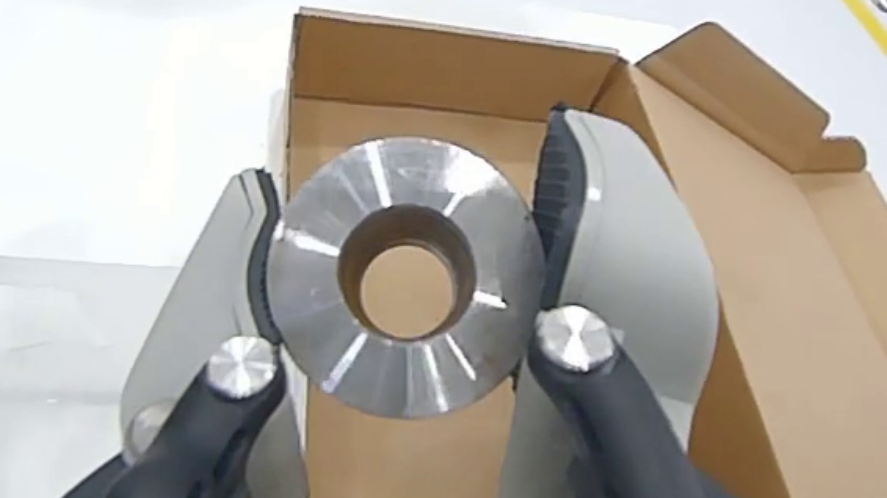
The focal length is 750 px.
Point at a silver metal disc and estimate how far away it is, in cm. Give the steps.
Position in the image: (394, 190)
Endpoints: (405, 138), (405, 417)
Size in the image = 417 − 138 = 279 px
Real size ≈ 4.1 cm
Distance = focal length × real size ÷ size in the image = 750 × 4.1 ÷ 279 = 11.0 cm
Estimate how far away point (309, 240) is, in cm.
11.2
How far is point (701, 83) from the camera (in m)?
0.507
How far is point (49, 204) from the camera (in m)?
0.397
